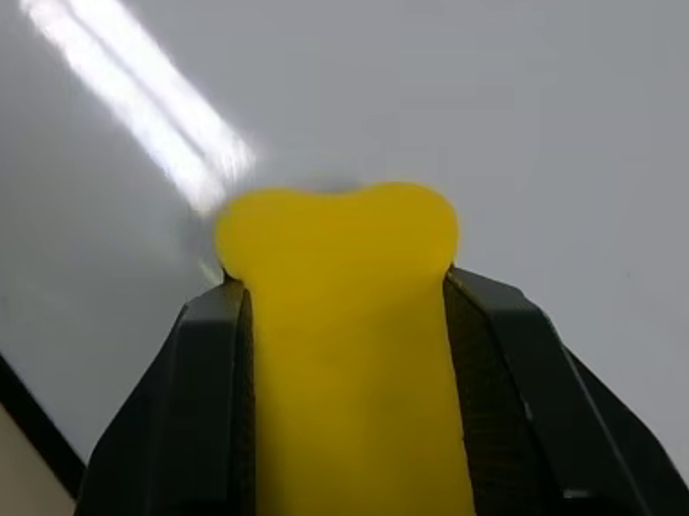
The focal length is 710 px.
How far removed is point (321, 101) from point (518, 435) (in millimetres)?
81

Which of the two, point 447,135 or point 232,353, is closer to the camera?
point 232,353

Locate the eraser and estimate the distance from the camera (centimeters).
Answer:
(348, 383), 9.3 centimeters

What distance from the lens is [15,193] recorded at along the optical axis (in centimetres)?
12.0

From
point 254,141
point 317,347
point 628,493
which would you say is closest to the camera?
point 628,493

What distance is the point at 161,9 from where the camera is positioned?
13.1cm

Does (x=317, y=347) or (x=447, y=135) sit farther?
(x=447, y=135)

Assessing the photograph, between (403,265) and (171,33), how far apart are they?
0.07 m

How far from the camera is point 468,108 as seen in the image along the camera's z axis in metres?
0.14

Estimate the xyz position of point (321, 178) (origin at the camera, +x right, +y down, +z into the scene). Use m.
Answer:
(-0.004, -0.015, 0.131)

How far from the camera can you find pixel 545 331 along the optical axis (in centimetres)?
8.0

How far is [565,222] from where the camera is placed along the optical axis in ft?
0.44

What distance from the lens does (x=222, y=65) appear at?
131 millimetres

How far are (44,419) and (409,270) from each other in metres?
0.07

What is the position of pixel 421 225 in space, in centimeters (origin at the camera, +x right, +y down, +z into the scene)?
(1.1, -0.5, 10.4)

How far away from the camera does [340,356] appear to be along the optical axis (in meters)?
0.09

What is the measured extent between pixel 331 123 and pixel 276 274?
45 mm

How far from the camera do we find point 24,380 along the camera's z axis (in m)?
0.11
